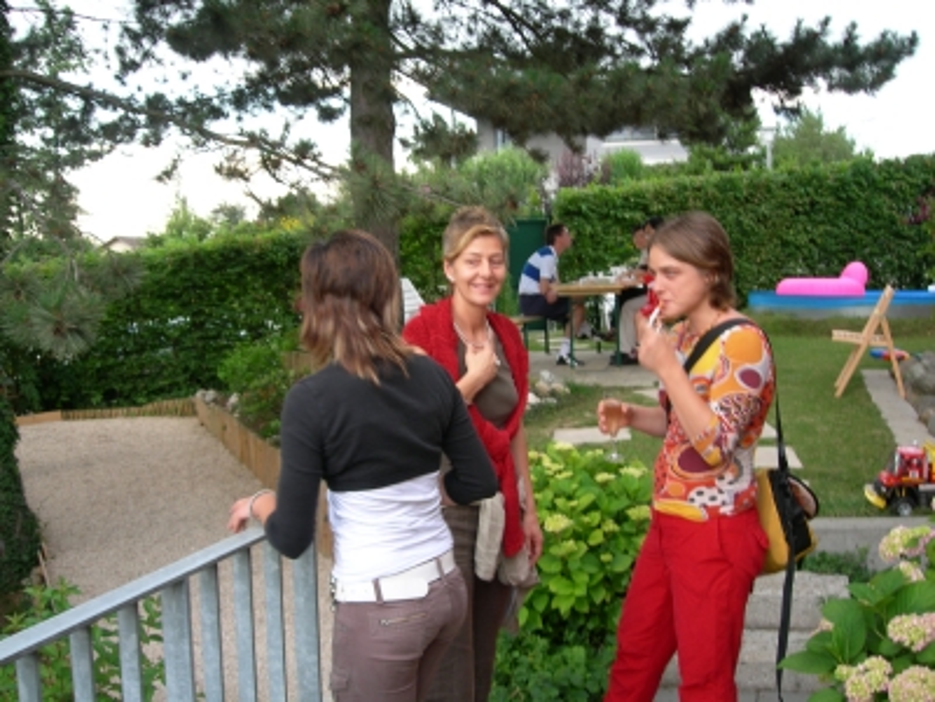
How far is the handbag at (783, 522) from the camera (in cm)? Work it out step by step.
Opposite edges: (783, 457), (792, 570)
True size ~ 25.2 cm
Apparent size = sqrt((792 - 783)**2 + (570 - 457)**2) = 113 px
Focal length ~ 1030 px
Depth = focal length * true size / apparent size = 1030 * 25.2 / 113 = 229.7 cm
